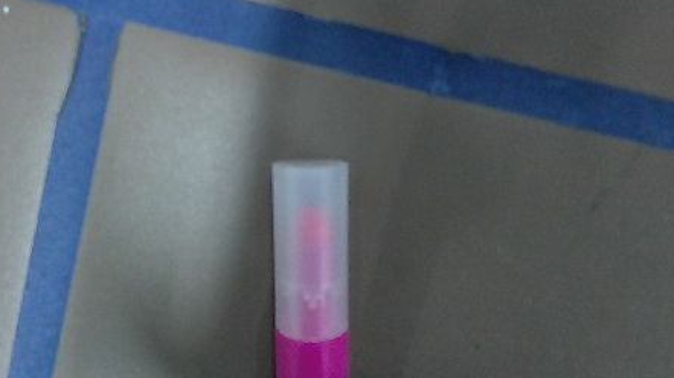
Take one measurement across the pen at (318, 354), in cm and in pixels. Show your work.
Actual span ≈ 1.5 cm
Opposite edges: (274, 354), (348, 354)
Apparent span = 348 − 274 = 74 px
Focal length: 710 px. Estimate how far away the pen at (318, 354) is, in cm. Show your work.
Depth = focal length × actual span / apparent span = 710 × 1.5 / 74 = 14.4 cm
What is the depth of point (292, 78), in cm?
15.3
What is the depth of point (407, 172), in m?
0.15
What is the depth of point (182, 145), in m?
0.16
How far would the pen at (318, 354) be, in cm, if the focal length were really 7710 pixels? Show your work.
Depth = focal length × actual span / apparent span = 7710 × 1.5 / 74 = 156.3 cm
